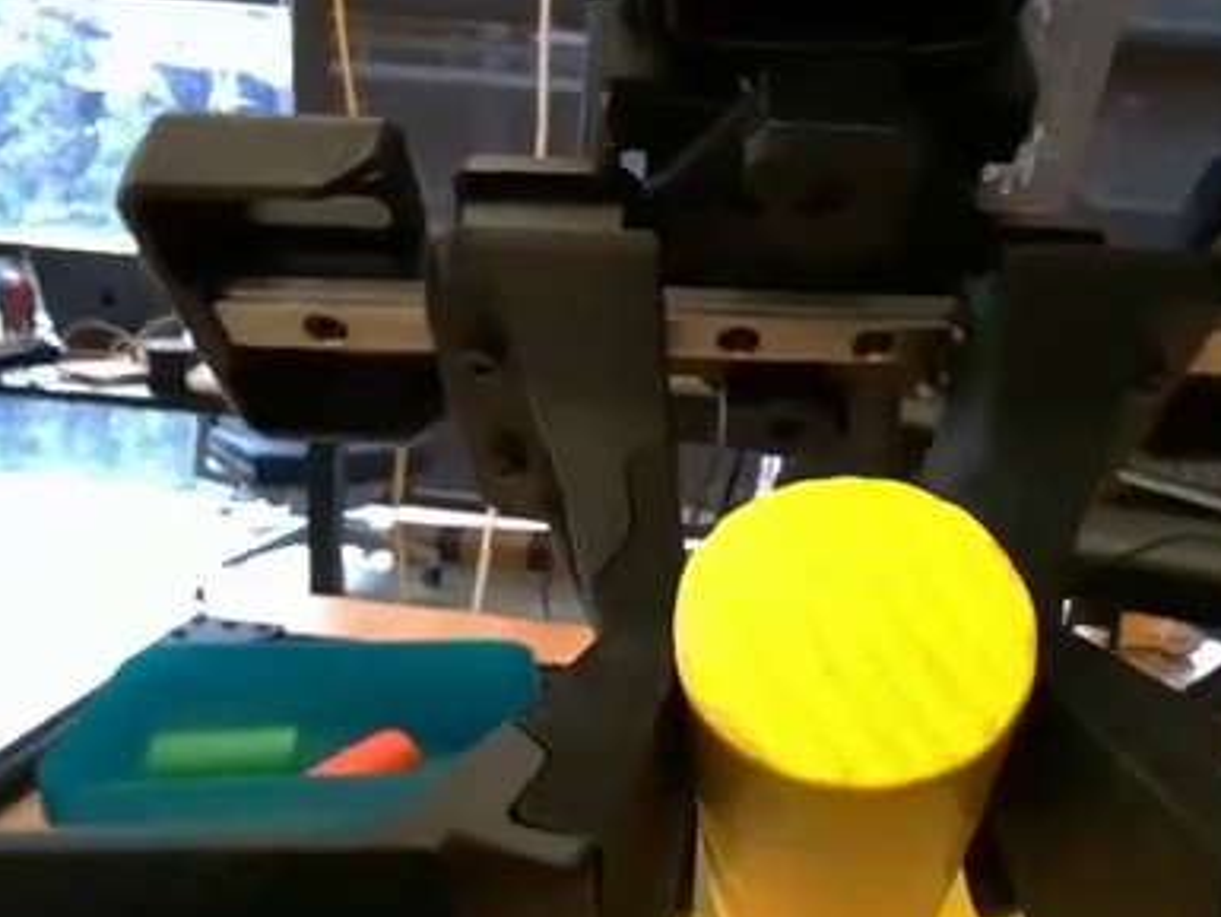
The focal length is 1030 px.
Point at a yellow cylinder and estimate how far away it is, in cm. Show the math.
Position in the image: (854, 613)
Edge pixels: (696, 732), (1006, 732)
Apparent size = 1006 − 696 = 310 px
True size ≈ 2.5 cm
Depth = focal length × true size / apparent size = 1030 × 2.5 / 310 = 8.3 cm
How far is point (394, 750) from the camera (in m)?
0.465
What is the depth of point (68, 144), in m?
3.097
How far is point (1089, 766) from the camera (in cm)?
7.5
